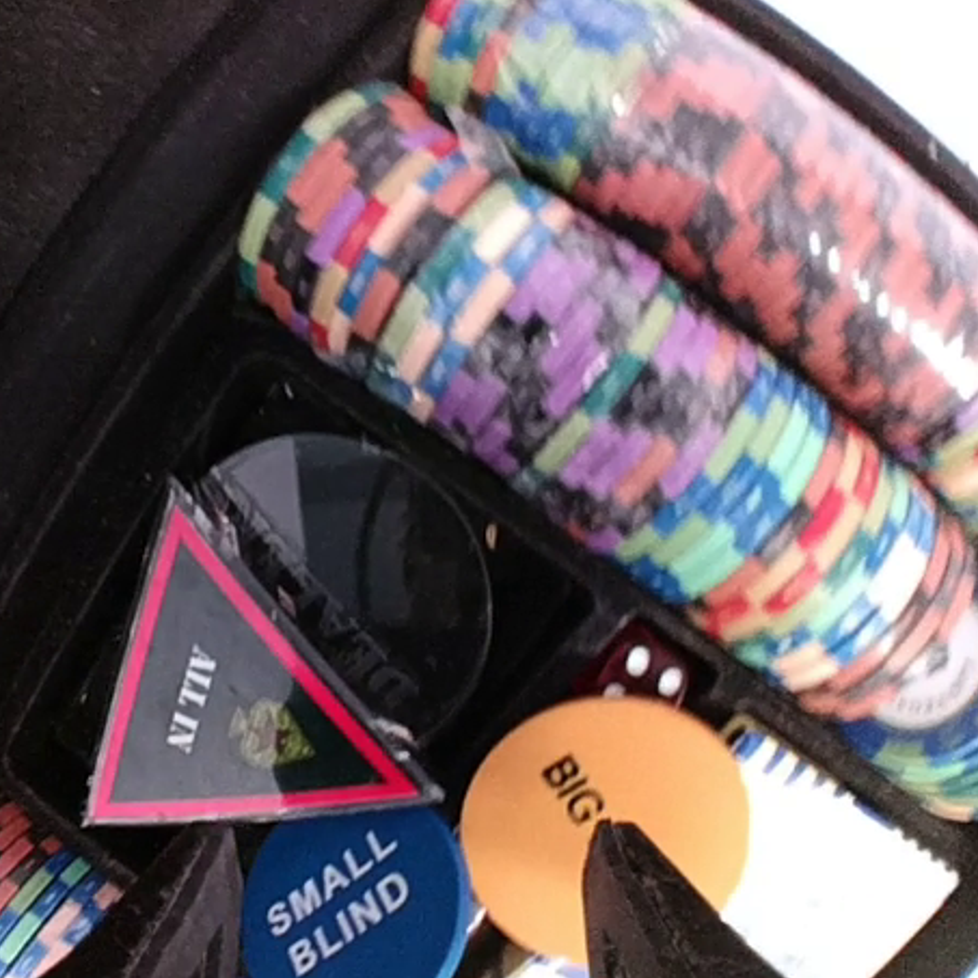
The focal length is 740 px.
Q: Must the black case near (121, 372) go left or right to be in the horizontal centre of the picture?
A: right
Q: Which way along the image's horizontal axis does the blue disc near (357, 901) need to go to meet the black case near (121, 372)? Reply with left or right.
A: left
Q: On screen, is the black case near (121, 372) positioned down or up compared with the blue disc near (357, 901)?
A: up
